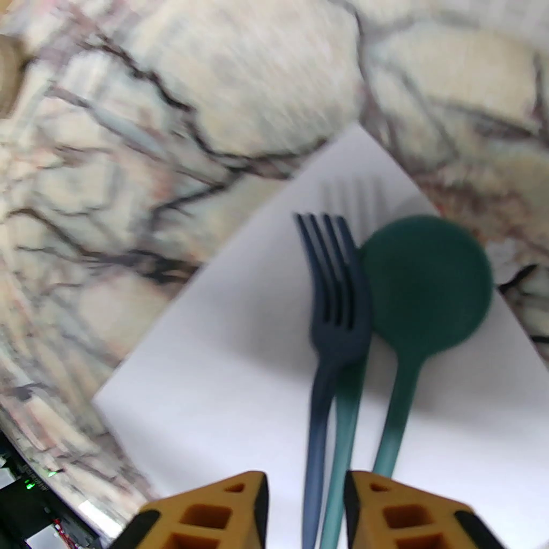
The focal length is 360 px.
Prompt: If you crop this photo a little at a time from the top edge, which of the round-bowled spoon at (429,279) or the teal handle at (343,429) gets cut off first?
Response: the round-bowled spoon

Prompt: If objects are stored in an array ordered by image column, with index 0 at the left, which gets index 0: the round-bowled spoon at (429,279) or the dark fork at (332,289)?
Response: the dark fork

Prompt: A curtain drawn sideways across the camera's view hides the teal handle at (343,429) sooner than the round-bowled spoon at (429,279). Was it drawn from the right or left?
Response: left

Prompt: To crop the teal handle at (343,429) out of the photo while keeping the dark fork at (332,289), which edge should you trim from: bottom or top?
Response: bottom

